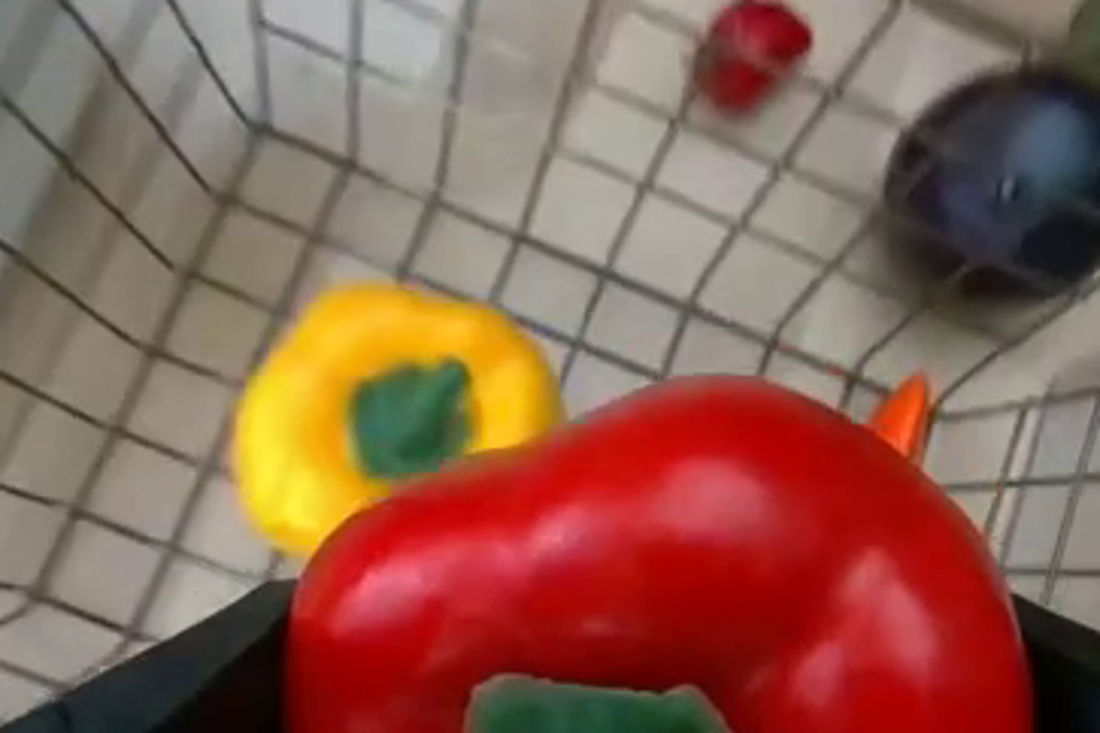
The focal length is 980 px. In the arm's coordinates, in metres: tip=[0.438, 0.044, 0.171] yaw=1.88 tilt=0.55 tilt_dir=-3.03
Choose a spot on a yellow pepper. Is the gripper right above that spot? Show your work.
Yellow pepper: pixel (392, 413)
Spot straight below the gripper: (635, 642)
Offset right in the picture ≈ -0.032 m
Offset up in the picture ≈ 0.051 m
Picture right, in the arm's axes = (cos(yaw), sin(yaw)) = (cos(1.88), sin(1.88)) = (-0.304, 0.953)
Picture up, in the arm's axes = (-sin(yaw), cos(yaw)) = (-0.953, -0.304)
Move = offset right × picture right + offset up × picture up = -0.032 × (-0.304, 0.953) + 0.051 × (-0.953, -0.304) = (-0.039, -0.046) m
New position = tip + move = (0.438, 0.044) + (-0.039, -0.046) = (0.399, -0.002) m
Length of the move = √((-0.039)² + (-0.046)²) = 0.060 m
Lined up (within 0.02 m)? 0.060 ≥ 0.02, so no
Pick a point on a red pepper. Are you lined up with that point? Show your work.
Red pepper: pixel (662, 670)
Spot straight below the gripper: (635, 642)
Offset right in the picture ≈ -0.004 m
Offset up in the picture ≈ -0.002 m
Picture right, in the arm's axes = (cos(yaw), sin(yaw)) = (cos(1.88), sin(1.88)) = (-0.304, 0.953)
Picture up, in the arm's axes = (-sin(yaw), cos(yaw)) = (-0.953, -0.304)
Move = offset right × picture right + offset up × picture up = -0.004 × (-0.304, 0.953) + (-0.002) × (-0.953, -0.304) = (0.003, -0.003) m
New position = tip + move = (0.438, 0.044) + (0.003, -0.003) = (0.441, 0.041) m
Length of the move = √(0.003² + (-0.003)²) = 0.004 m
Lined up (within 0.02 m)? 0.004 < 0.02, so yes
